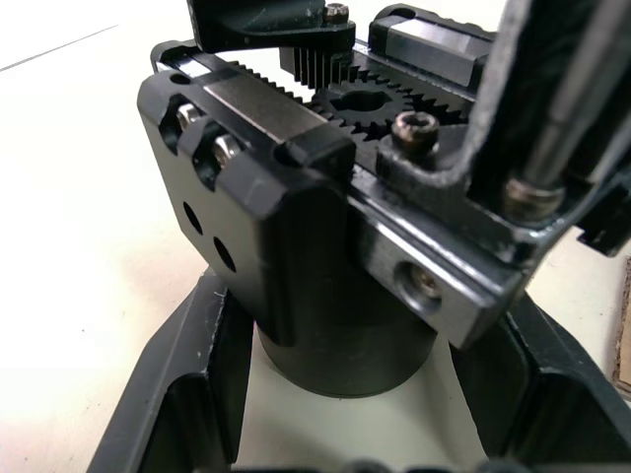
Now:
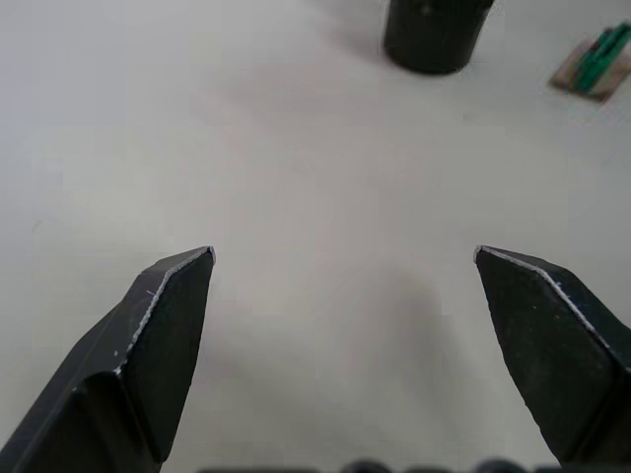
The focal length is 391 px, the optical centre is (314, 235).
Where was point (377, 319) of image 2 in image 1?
out of view
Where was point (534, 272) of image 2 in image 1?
on the gripper
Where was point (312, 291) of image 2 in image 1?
out of view
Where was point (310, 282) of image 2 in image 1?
out of view
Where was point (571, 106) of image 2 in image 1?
out of view
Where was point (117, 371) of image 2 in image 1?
on the gripper
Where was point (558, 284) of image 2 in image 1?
on the gripper
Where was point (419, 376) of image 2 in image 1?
out of view
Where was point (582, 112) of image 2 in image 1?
out of view
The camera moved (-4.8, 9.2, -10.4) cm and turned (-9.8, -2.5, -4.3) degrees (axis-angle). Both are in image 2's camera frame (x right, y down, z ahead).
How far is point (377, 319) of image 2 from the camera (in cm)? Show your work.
In image 1: out of view, so can't triangulate
Depth by eye ≈ 12.1 cm
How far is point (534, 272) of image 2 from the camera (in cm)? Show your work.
In image 1: it moves with the camera, so can't triangulate
Depth by eye ≈ 7.6 cm
